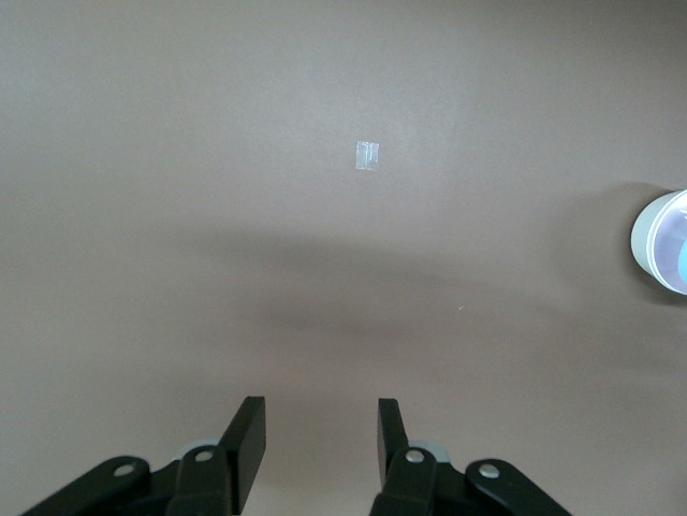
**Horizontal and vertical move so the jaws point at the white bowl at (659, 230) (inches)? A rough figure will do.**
right by 13, up by 3

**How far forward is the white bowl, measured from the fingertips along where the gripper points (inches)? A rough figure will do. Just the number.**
11

